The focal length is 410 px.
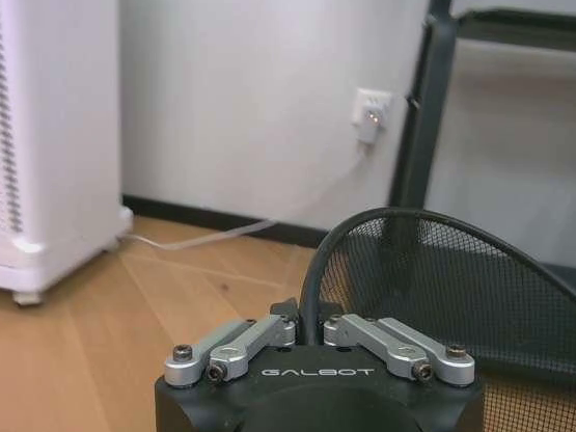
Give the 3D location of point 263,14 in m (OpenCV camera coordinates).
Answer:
(-0.059, -0.482, 0.965)

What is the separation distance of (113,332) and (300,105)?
2.189 feet

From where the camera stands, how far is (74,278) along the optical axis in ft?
2.771

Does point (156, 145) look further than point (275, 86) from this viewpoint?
Yes

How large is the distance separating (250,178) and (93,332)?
22.13 inches

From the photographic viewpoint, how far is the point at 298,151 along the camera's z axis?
3.476ft

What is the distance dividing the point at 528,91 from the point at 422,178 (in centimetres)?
42.1

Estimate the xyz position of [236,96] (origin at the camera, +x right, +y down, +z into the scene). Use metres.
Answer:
(-0.133, -0.308, 1.042)

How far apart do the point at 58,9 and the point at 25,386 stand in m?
0.568

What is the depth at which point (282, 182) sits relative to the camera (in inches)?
43.07

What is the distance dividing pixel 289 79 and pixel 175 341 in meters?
0.662

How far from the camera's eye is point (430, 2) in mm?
781

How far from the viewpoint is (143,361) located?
0.649 m

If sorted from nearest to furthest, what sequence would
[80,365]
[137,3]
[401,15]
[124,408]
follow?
[124,408] → [80,365] → [401,15] → [137,3]

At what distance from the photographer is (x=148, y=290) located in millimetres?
846

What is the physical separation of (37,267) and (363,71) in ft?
2.616

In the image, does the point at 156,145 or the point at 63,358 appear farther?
the point at 156,145

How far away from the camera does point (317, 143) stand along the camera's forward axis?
41.12 inches

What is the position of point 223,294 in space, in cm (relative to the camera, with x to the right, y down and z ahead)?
(-13.7, 16.7, 86.5)

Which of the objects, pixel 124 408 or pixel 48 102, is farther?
pixel 48 102

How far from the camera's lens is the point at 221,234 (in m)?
1.143

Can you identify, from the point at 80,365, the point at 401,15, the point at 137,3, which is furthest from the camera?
the point at 137,3

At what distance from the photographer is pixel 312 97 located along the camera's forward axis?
100.9cm
